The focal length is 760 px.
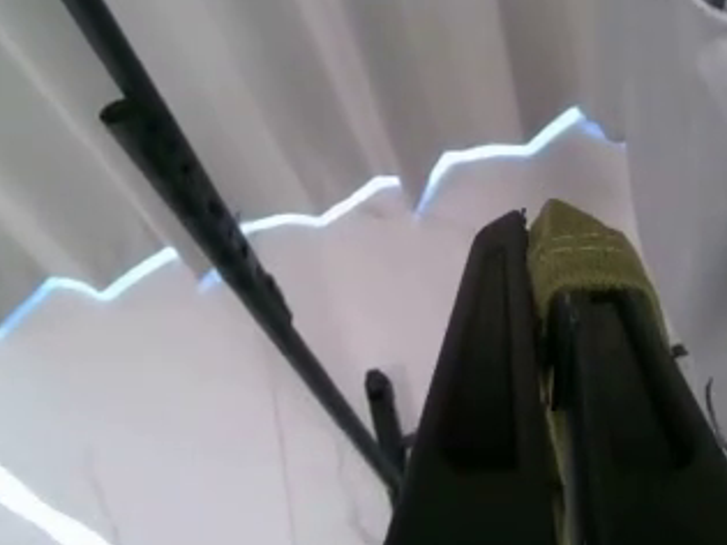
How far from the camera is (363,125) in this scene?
1325mm

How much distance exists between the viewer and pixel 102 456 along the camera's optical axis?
4.164 feet

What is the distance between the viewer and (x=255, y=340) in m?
1.32

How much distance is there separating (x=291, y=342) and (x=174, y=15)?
0.62 meters

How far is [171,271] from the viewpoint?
1.45m

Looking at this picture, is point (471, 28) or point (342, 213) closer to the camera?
point (471, 28)

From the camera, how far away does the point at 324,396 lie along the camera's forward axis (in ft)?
2.65

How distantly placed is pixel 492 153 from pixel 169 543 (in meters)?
0.85

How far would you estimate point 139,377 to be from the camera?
1.34 metres

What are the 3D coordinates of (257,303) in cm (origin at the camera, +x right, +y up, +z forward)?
(-9.0, -2.7, 67.9)

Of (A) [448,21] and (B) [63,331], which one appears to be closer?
(A) [448,21]

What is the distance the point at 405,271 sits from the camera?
1.32m

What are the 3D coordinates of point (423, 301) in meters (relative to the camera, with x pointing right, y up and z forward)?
(0.104, -0.049, 1.269)

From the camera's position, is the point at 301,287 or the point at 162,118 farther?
the point at 301,287

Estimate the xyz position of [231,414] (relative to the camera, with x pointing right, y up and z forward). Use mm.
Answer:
(-204, -226, 1246)

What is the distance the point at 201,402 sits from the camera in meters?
1.27

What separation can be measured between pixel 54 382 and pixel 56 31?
60.5cm

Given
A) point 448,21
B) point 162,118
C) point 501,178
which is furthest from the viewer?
point 501,178

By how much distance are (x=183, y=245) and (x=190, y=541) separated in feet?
1.62

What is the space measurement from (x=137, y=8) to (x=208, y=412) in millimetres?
622

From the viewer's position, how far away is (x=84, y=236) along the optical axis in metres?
1.41

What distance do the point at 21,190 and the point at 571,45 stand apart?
0.95 meters

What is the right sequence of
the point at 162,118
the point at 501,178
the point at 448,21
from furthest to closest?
the point at 501,178
the point at 448,21
the point at 162,118
